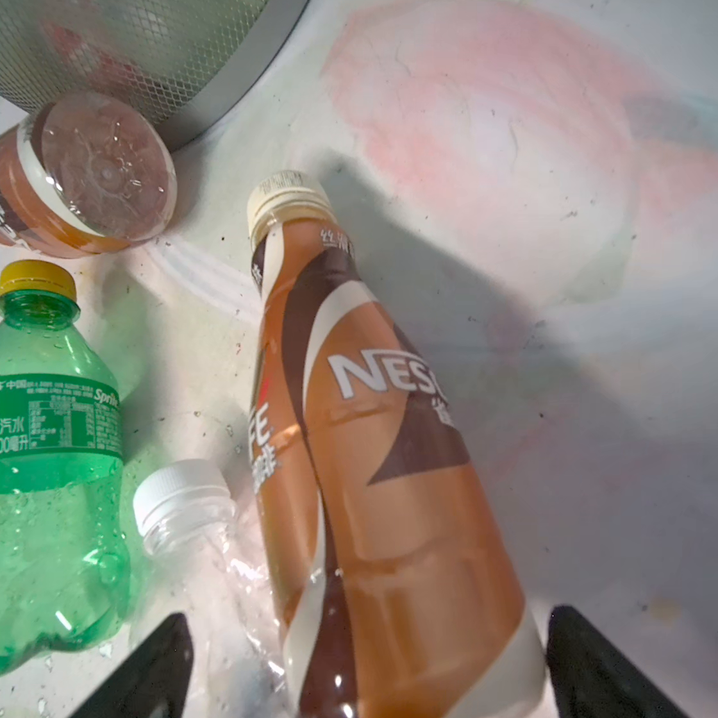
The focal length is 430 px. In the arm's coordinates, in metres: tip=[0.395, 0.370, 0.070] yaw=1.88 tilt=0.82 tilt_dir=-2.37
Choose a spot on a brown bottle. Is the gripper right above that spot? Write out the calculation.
Brown bottle: pixel (411, 635)
Spot straight below the gripper: (359, 634)
Offset right in the picture ≈ 0.017 m
Offset up in the picture ≈ 0.005 m
Picture right, in the arm's axes = (cos(yaw), sin(yaw)) = (cos(1.88), sin(1.88)) = (-0.304, 0.953)
Picture up, in the arm's axes = (-sin(yaw), cos(yaw)) = (-0.953, -0.304)
Move = offset right * picture right + offset up * picture up = 0.017 * (-0.304, 0.953) + 0.005 * (-0.953, -0.304) = (-0.010, 0.015) m
Target = tip + move = (0.395, 0.370) + (-0.010, 0.015) = (0.385, 0.385) m
Length of the move = sqrt((-0.010)^2 + 0.015^2) = 0.018 m
Lined up (within 0.02 m)? 0.018 < 0.02, so yes
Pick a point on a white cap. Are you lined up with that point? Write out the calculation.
White cap: pixel (193, 477)
Spot straight below the gripper: (359, 634)
Offset right in the picture ≈ -0.078 m
Offset up in the picture ≈ 0.034 m
Picture right, in the arm's axes = (cos(yaw), sin(yaw)) = (cos(1.88), sin(1.88)) = (-0.304, 0.953)
Picture up, in the arm's axes = (-sin(yaw), cos(yaw)) = (-0.953, -0.304)
Move = offset right * picture right + offset up * picture up = -0.078 * (-0.304, 0.953) + 0.034 * (-0.953, -0.304) = (-0.009, -0.085) m
Target = tip + move = (0.395, 0.370) + (-0.009, -0.085) = (0.386, 0.285) m
Length of the move = sqrt((-0.009)^2 + (-0.085)^2) = 0.085 m
Lined up (within 0.02 m)? 0.085 >= 0.02, so no
